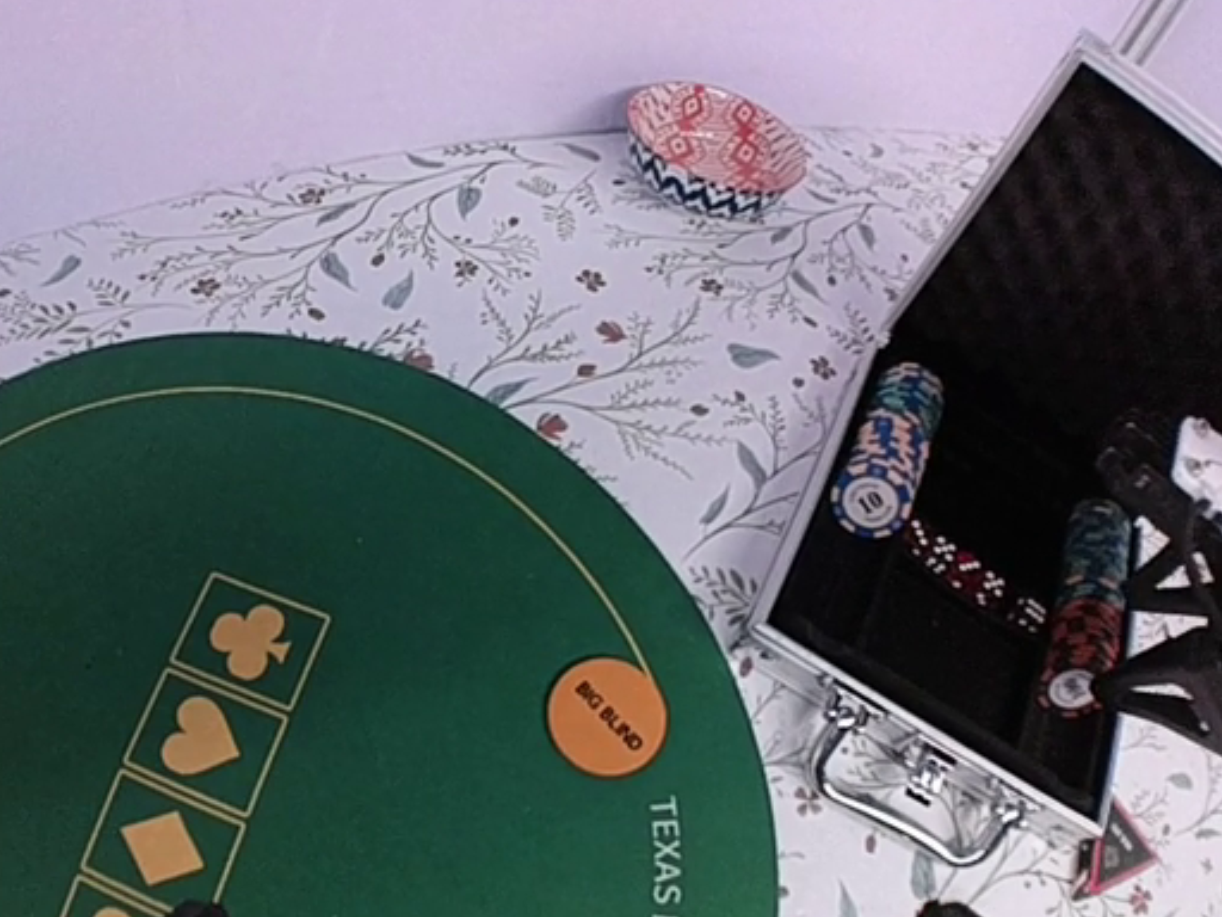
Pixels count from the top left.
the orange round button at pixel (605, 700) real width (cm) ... 4.9
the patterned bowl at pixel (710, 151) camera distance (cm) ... 49.9
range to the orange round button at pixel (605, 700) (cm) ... 32.4
